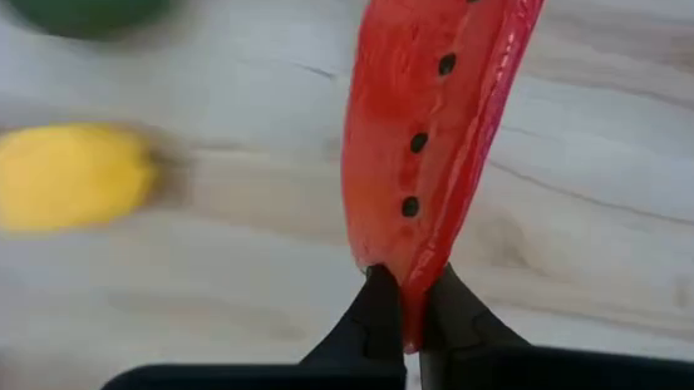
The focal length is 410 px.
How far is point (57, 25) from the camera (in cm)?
16.6
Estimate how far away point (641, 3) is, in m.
0.21
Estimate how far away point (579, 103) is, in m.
0.21
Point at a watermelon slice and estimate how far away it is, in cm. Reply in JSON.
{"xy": [432, 154], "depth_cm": 9.2}
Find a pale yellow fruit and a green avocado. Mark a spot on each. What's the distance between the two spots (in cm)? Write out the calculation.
Pale yellow fruit: pixel (62, 177), depth ≈ 15.6 cm
Green avocado: pixel (89, 11), depth ≈ 15.8 cm
Difference across the image ≈ 6.6 cm
Depth difference = 15.8 - 15.6 = 0.2 cm
Distance = √(difference across the image² + depth difference²) = √(6.6² + 0.2²) = 6.6 cm
